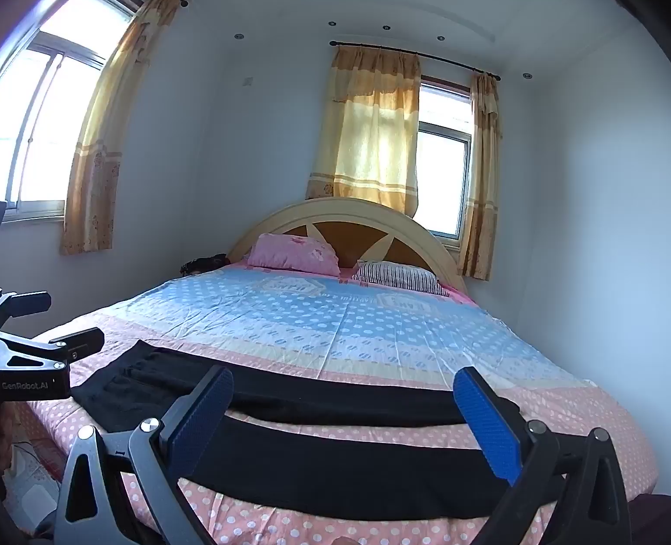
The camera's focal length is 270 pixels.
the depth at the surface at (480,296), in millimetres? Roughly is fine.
1998mm
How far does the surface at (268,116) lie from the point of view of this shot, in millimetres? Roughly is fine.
2010mm
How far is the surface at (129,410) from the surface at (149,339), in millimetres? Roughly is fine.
291mm
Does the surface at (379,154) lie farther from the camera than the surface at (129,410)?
Yes
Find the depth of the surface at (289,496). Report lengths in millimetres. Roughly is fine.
227mm
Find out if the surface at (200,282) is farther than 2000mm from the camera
No
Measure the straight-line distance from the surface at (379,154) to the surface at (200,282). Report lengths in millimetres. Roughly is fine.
1613mm
